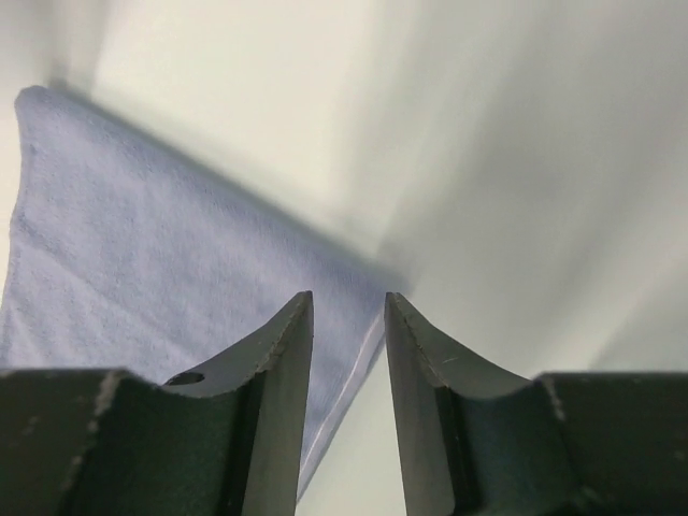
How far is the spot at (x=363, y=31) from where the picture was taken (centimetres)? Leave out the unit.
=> 18.3
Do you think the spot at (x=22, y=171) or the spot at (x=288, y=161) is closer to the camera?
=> spot at (x=288, y=161)
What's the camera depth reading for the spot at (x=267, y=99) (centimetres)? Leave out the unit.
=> 20.4
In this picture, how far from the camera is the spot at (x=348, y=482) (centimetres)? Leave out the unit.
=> 23.3
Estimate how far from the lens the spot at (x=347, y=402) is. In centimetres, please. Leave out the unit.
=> 22.0
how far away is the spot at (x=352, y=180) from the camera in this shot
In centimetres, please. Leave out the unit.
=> 19.8
